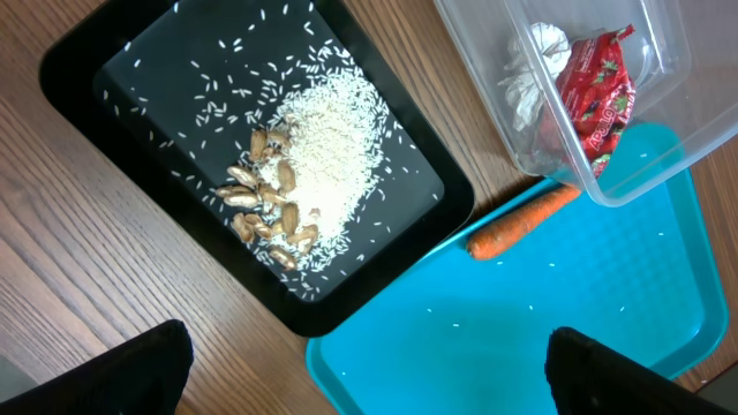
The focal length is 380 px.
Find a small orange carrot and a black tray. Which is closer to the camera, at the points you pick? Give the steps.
Small orange carrot: pixel (492, 240), depth: about 32.7 cm
Black tray: pixel (88, 65), depth: about 25.8 cm
Comparison: 25.8 < 32.7
Closer: black tray
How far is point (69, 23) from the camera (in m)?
0.256
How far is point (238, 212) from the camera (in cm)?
30.6
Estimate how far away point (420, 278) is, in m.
0.351
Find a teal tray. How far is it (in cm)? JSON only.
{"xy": [436, 352], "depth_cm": 37.5}
